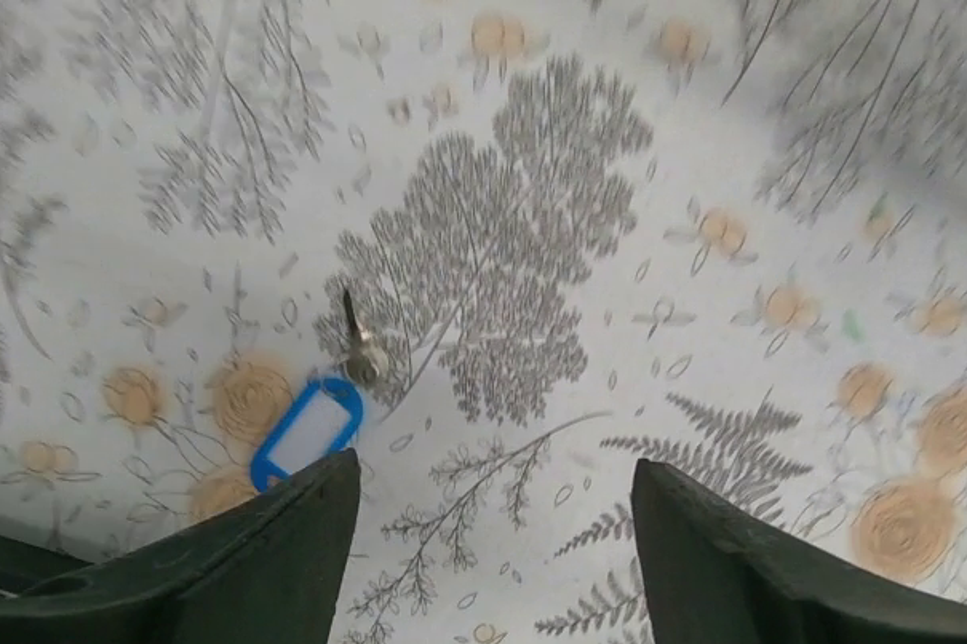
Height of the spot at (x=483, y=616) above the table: 0.0 centimeters
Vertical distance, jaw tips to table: 8.7 centimeters
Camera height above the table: 23.1 centimeters
